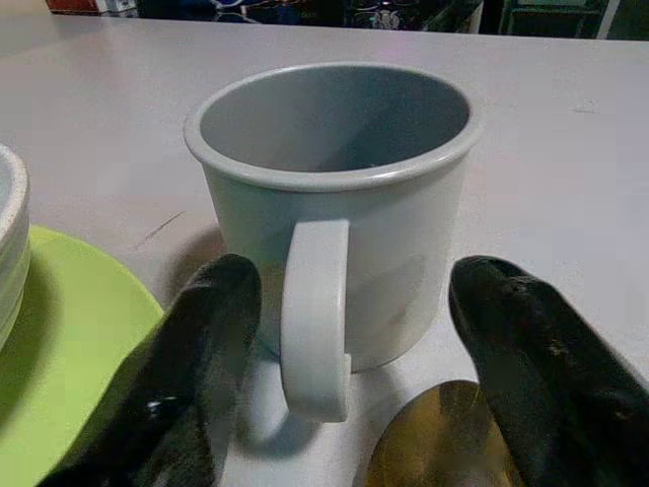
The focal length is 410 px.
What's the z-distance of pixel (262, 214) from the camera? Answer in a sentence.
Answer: The range from the camera to pixel (262, 214) is 10.6 centimeters.
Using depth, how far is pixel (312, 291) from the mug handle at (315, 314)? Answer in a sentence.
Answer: The 3D distance between pixel (312, 291) and the mug handle at (315, 314) comes to 0.5 centimeters.
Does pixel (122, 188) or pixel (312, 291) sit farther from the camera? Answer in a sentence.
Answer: Seen from the camera, of pixel (122, 188) and pixel (312, 291) the further one is pixel (122, 188).
